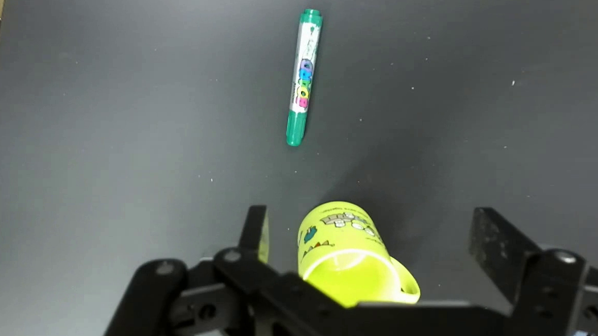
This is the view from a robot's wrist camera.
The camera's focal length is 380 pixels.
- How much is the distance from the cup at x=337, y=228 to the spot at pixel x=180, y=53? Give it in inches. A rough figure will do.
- 8 inches
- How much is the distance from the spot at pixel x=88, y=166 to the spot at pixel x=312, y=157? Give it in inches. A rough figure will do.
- 9 inches
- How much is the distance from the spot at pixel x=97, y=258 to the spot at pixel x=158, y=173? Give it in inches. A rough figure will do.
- 5 inches
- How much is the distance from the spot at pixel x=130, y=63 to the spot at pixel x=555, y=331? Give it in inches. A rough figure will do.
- 14 inches
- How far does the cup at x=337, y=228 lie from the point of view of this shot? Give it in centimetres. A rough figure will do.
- 34 centimetres
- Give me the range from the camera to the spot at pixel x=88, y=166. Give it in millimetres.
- 373 millimetres
